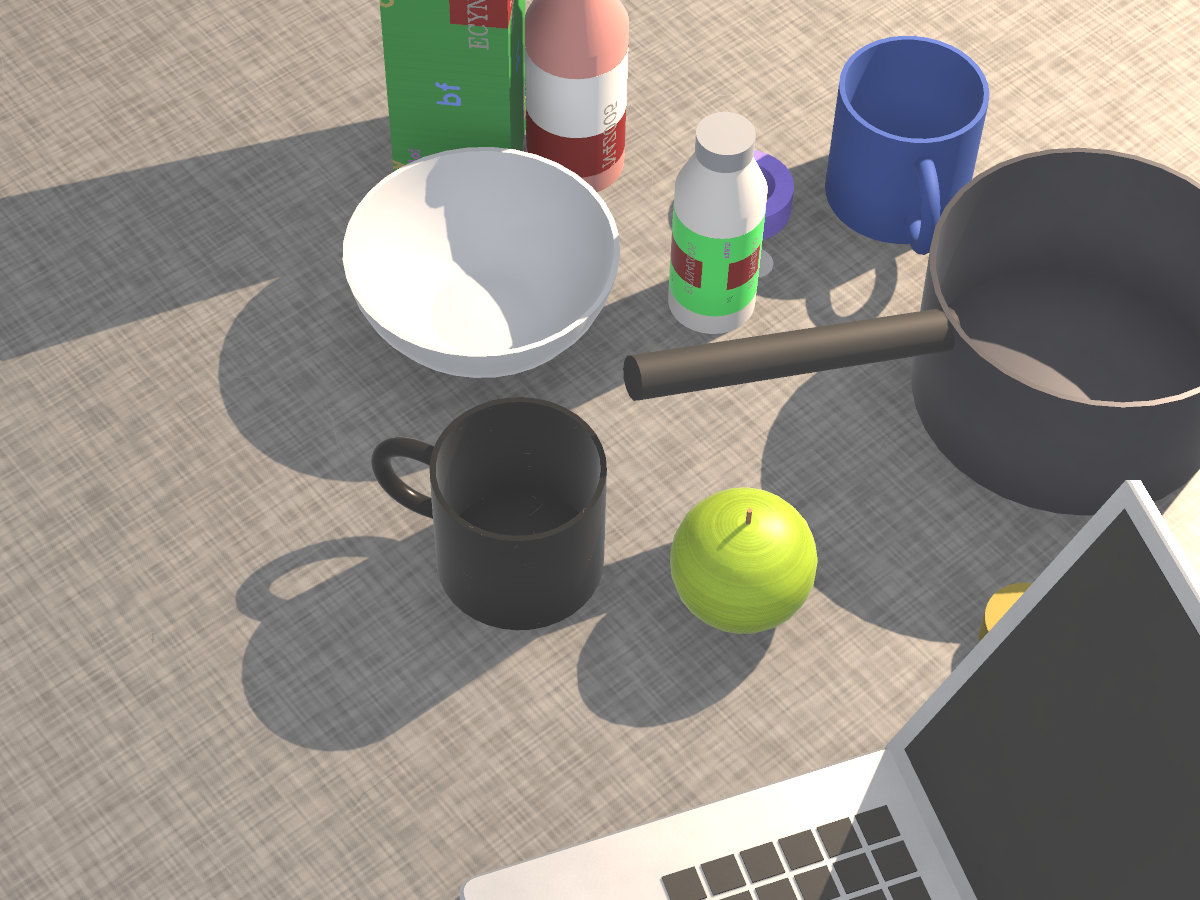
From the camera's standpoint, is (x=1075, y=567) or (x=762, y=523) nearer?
(x=1075, y=567)

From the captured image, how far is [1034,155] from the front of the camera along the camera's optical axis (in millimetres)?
1189

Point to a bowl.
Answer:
(481, 260)

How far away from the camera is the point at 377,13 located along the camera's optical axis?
54.32 inches

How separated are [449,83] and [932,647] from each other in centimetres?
39.1

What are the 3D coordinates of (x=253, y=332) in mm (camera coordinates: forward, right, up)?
(1233, -187, 63)

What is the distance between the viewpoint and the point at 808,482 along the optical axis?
118.0 cm

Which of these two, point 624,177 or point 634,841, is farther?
point 624,177

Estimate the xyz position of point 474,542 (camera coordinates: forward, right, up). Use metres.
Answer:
(1.071, -0.059, -0.043)

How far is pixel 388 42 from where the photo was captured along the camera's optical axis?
1.197 m

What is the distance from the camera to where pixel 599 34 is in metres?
1.206

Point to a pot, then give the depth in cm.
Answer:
(1046, 307), 124.7 cm

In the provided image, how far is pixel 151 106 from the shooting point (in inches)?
52.40

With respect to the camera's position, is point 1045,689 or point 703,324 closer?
point 1045,689

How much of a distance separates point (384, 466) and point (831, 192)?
0.324 metres

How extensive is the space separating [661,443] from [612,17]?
0.227 metres

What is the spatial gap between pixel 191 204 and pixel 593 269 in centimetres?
23.8

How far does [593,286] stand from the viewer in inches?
48.06

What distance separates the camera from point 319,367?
121.9 cm
